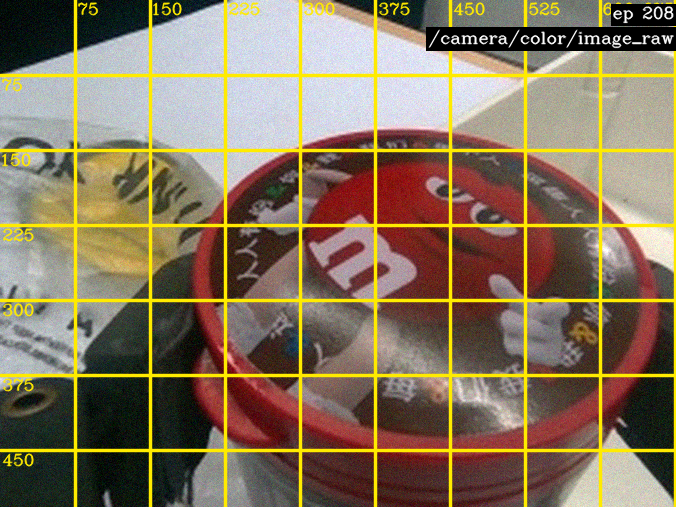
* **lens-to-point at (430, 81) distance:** 0.404 m
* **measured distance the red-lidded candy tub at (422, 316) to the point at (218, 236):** 0.029 m
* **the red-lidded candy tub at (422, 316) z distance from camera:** 0.057 m
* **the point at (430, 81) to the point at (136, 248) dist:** 0.253 m
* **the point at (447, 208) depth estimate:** 0.070 m
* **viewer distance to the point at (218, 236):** 0.070 m
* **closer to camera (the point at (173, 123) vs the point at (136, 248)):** The point at (136, 248)
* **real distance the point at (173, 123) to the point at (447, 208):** 0.323 m
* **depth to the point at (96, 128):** 0.292 m
